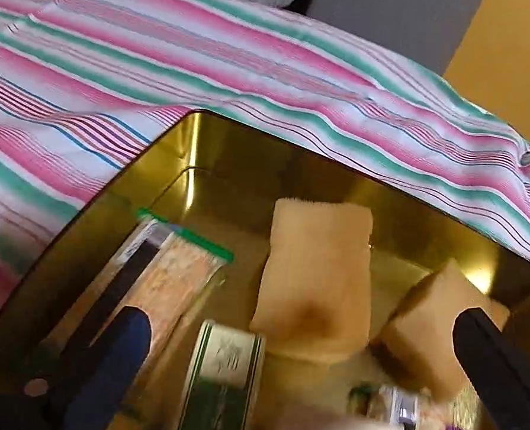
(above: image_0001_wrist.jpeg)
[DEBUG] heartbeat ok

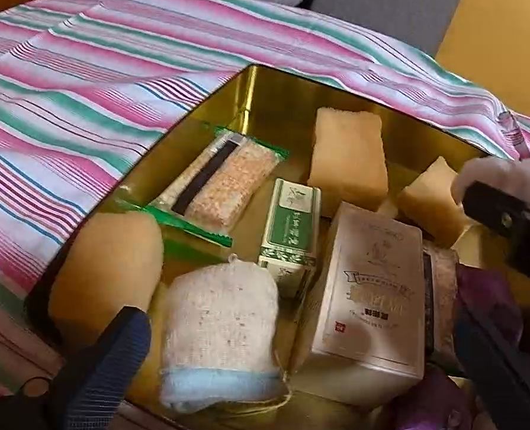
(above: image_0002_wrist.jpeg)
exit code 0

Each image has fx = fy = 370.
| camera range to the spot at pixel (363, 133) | 26 cm. |
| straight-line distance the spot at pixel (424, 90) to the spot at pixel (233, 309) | 42 cm. |
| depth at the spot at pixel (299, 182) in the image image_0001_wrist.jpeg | 23 cm. |
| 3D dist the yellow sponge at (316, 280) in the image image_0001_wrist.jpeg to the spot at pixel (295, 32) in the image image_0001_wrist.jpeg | 31 cm. |
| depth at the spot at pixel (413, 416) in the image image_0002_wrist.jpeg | 13 cm. |
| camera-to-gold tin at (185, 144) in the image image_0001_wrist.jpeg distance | 22 cm. |
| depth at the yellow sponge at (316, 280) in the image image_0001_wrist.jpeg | 17 cm. |
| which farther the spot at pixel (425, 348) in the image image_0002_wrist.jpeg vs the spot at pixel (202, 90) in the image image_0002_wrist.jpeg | The spot at pixel (202, 90) in the image image_0002_wrist.jpeg. |
